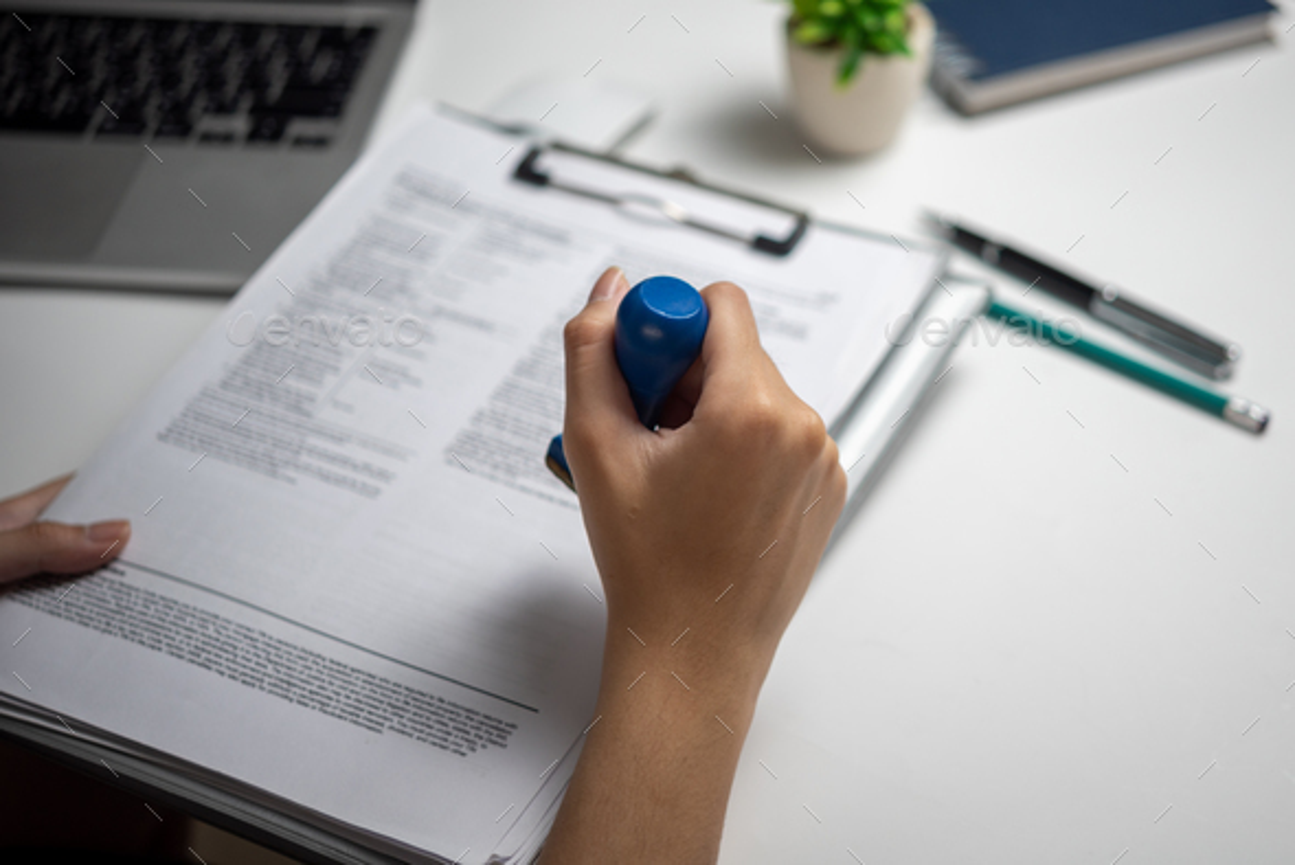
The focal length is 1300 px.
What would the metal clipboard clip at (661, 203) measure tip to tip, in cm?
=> close to 11.3 cm
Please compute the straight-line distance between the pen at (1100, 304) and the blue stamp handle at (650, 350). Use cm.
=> About 22.1 cm apart.
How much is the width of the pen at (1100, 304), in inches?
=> Around 0.5 in, I'd say.
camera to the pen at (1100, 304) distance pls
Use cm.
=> 48.7 cm or so.
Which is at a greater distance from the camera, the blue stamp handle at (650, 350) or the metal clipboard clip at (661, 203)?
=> It's the metal clipboard clip.
